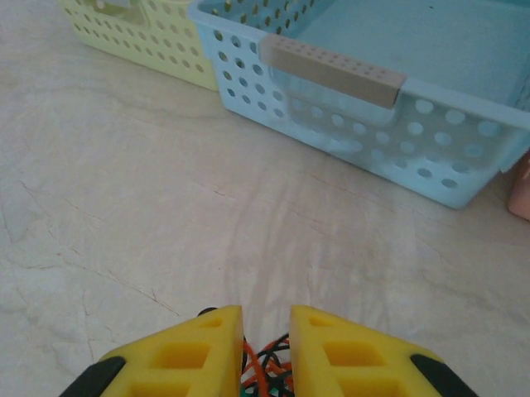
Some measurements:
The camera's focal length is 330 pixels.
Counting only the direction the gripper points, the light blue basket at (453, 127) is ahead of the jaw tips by 87 mm.
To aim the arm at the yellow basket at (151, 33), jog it 93 mm to the left and 78 mm up.
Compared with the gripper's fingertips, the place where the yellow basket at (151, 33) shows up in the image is higher.
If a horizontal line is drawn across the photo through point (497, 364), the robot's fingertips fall above it.
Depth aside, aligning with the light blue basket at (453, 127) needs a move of 90 mm to the right and 35 mm up.
